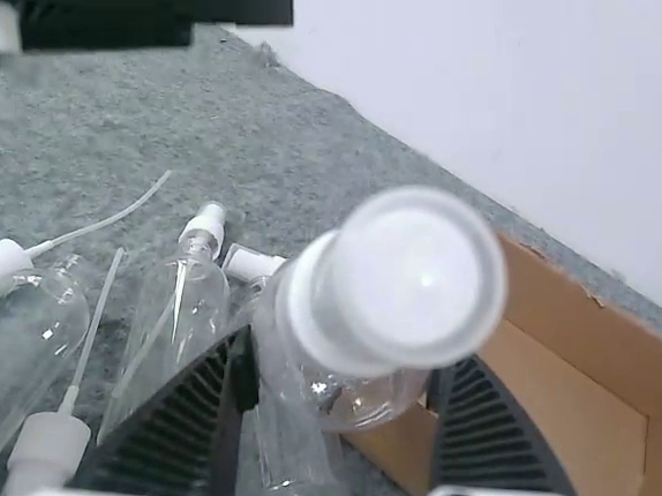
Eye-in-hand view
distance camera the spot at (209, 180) 35.3 centimeters
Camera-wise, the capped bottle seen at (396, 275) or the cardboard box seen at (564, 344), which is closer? The capped bottle
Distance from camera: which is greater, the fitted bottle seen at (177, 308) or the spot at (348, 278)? The fitted bottle seen at (177, 308)
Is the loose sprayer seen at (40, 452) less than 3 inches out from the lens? No
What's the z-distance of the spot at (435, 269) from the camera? 6.9 centimeters
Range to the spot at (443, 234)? 7.0 centimeters
